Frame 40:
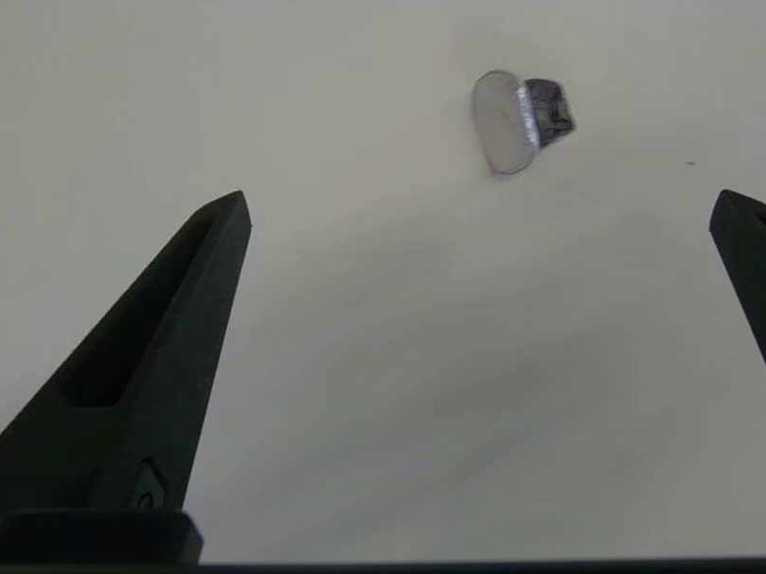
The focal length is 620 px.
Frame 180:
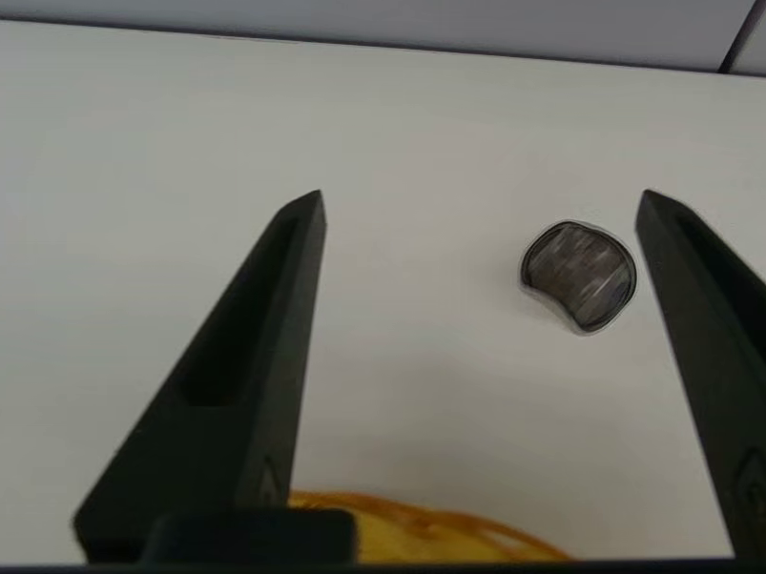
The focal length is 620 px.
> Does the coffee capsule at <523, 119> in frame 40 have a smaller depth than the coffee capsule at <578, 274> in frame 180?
no
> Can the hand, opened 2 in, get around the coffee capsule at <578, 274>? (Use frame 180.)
yes
